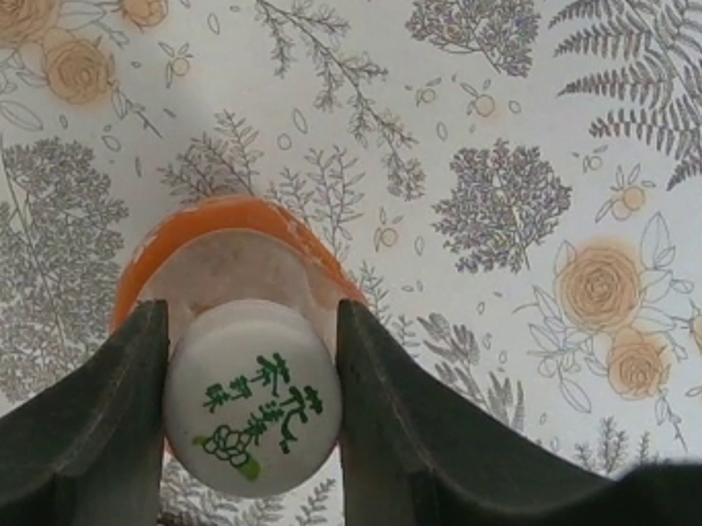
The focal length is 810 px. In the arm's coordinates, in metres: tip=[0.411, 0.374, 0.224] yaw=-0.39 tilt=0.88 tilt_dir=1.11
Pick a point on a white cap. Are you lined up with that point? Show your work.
White cap: at (255, 393)
Spot straight below the gripper: (256, 320)
Gap right in the image ≈ -0.002 m
Gap up in the image ≈ -0.008 m
Image right, in the arm's axes = (cos(yaw), sin(yaw)) = (cos(-0.39), sin(-0.39)) = (0.925, -0.380)
Image up, in the arm's axes = (-sin(yaw), cos(yaw)) = (0.380, 0.925)
Move = gap right · image right + gap up · image up = -0.002 · (0.925, -0.380) + (-0.008) · (0.380, 0.925) = (-0.005, -0.007) m
Goal = tip + move = (0.411, 0.374) + (-0.005, -0.007) = (0.406, 0.367) m
Distance to move = √((-0.005)² + (-0.007)²) = 0.009 m
Lined up (within 0.02 m)? 0.009 < 0.02, so yes
